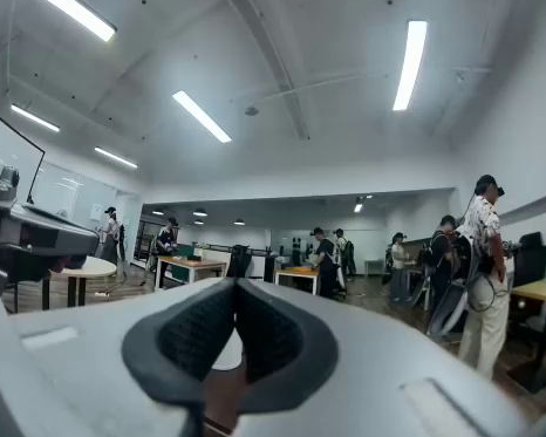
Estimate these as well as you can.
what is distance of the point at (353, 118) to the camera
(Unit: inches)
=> around 116 inches
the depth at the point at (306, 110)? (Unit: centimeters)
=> around 283 centimeters
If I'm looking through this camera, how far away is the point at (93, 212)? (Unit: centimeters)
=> around 341 centimeters
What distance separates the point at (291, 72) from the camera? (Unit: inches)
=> around 80 inches
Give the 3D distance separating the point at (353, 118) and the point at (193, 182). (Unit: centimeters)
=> around 399 centimeters
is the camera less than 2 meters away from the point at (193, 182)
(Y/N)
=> N
